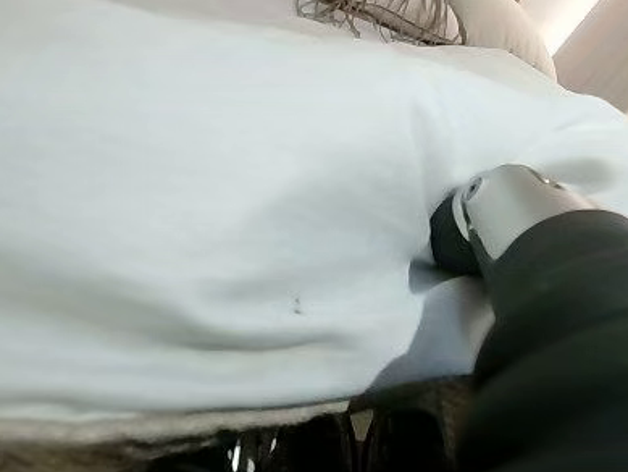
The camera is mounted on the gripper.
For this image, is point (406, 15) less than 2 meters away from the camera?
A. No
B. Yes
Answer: B
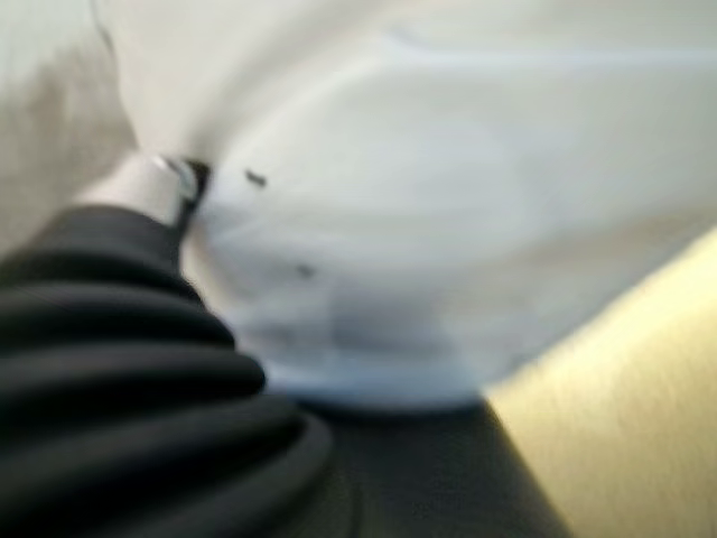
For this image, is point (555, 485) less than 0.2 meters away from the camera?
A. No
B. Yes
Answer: A
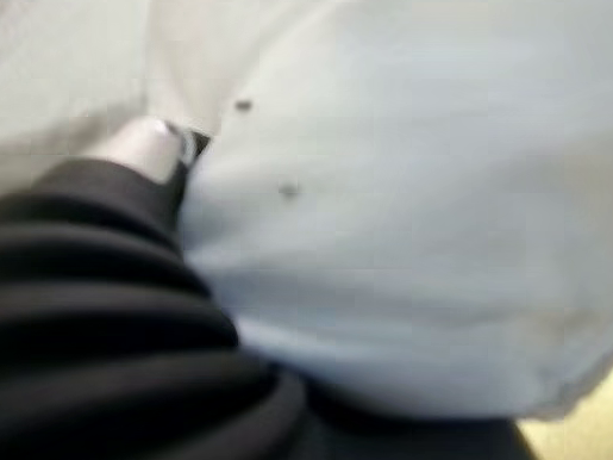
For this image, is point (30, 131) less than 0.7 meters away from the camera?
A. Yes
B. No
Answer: A
